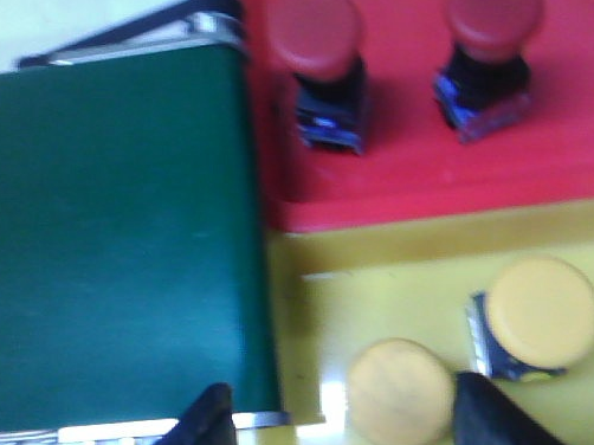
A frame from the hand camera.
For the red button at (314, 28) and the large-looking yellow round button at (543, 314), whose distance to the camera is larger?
the red button

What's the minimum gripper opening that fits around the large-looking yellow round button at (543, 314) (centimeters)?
around 3.8 centimeters

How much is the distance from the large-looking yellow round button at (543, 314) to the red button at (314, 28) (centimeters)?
around 14.0 centimeters

